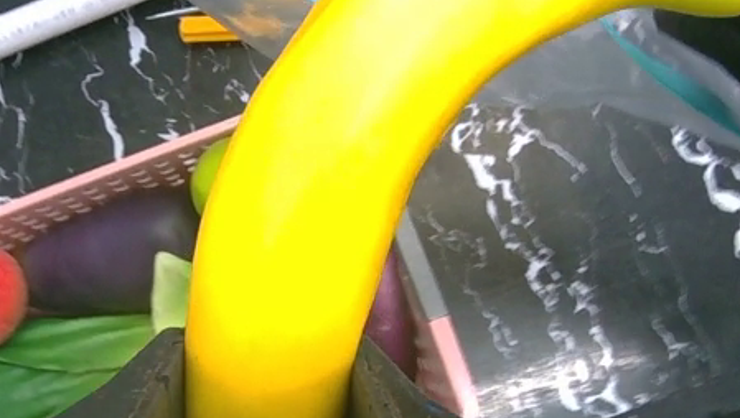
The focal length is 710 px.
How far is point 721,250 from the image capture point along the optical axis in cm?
50.0

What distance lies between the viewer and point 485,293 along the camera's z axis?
481 millimetres

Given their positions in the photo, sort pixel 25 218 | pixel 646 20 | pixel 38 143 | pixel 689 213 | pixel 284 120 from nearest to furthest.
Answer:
pixel 284 120
pixel 646 20
pixel 25 218
pixel 38 143
pixel 689 213

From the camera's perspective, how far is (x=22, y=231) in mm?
405

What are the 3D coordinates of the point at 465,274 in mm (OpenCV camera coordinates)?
(62, 44, 481)

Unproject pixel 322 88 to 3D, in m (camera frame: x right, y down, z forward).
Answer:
(-0.007, -0.018, 0.109)

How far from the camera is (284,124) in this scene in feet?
0.36

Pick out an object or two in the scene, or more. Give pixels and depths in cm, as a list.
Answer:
- yellow banana (335, 188): 10.9 cm
- pink basket (68, 198): 39.3 cm

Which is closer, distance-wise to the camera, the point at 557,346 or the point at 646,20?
the point at 646,20

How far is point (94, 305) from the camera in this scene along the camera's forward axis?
0.40 metres

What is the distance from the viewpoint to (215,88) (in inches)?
19.02

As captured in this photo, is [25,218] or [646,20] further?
[25,218]

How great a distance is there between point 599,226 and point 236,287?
16.55 inches

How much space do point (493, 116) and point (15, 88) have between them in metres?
0.33

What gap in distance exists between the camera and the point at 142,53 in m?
0.48

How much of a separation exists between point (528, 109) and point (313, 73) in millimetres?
410

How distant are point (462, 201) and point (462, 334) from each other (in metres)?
0.09

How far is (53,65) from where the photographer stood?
1.555ft
